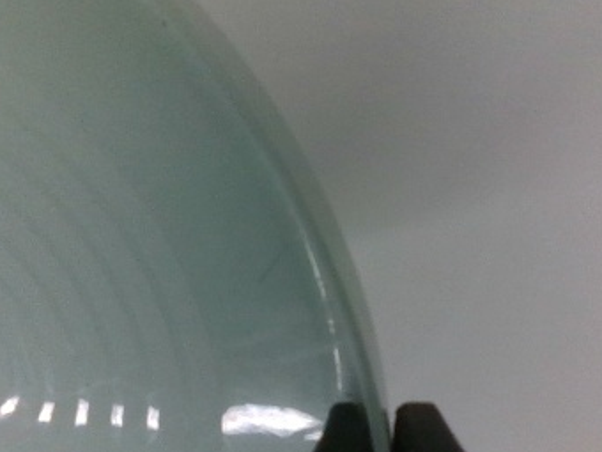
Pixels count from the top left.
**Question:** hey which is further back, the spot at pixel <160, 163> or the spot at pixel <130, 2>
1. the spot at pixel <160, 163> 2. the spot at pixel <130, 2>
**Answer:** 2

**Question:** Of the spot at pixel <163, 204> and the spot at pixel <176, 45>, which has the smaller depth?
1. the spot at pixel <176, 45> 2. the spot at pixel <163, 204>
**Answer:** 2

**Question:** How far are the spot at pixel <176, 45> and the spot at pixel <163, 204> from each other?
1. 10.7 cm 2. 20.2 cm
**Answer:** 1

